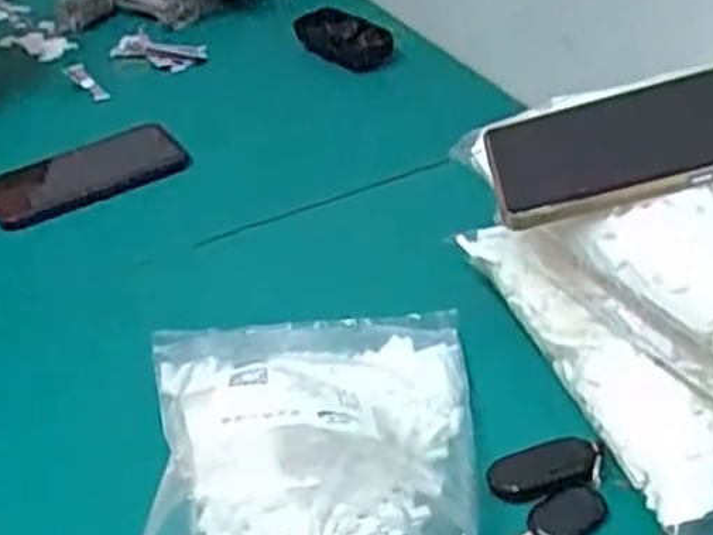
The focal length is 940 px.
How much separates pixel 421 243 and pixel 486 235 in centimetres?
19.2

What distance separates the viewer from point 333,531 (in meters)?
0.46

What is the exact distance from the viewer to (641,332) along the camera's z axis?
0.48 metres

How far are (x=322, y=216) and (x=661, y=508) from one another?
1.257 ft

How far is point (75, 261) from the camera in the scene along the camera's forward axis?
29.47 inches

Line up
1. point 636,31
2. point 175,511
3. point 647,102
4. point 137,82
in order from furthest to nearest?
point 636,31 > point 137,82 > point 647,102 > point 175,511

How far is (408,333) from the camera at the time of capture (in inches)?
22.58

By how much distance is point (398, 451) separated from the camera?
49.3 centimetres

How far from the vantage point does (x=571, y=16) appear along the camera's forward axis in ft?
4.93

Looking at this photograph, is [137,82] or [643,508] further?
[137,82]

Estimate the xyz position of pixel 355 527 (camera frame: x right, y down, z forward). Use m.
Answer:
(-0.001, 0.131, 0.465)

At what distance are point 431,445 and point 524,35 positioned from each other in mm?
1132

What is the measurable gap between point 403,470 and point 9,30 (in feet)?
2.55

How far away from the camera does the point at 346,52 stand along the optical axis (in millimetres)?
995

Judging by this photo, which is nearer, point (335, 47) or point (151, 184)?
point (151, 184)

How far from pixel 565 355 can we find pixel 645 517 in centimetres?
10.4

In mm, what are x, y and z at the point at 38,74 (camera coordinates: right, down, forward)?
(-311, -187, 948)

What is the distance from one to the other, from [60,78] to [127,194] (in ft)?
0.77

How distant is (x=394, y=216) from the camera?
779 mm

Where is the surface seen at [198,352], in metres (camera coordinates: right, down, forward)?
(-0.094, 0.050, 0.554)

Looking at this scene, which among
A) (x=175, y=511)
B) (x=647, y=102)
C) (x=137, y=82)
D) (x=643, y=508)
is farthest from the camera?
(x=137, y=82)

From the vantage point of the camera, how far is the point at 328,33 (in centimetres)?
97.2

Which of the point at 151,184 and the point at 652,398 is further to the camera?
the point at 151,184
